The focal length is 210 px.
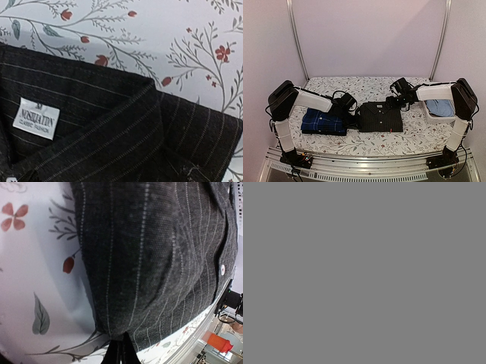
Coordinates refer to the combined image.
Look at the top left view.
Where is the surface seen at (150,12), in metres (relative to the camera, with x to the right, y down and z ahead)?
(0.024, -0.063, 0.158)

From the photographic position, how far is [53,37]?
0.168 metres

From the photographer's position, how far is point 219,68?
0.480ft

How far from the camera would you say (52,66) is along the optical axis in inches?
4.92

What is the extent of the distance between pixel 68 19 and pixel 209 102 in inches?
5.33

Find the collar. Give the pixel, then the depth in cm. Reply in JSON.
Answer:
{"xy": [111, 130], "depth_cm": 11.0}

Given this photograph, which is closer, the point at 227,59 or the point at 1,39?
the point at 227,59

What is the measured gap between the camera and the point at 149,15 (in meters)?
0.158

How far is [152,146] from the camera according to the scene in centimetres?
11.8

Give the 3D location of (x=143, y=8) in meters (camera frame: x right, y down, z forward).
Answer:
(0.019, -0.067, 0.159)

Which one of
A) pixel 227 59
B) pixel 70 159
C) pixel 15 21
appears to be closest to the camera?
pixel 70 159

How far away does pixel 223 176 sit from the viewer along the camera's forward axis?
139mm

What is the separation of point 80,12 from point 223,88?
133 mm

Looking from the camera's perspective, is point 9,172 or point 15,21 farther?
point 15,21

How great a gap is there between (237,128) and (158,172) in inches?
2.53

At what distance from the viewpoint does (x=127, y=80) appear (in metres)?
0.118

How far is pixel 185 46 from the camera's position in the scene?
151mm

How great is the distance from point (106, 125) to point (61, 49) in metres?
0.089
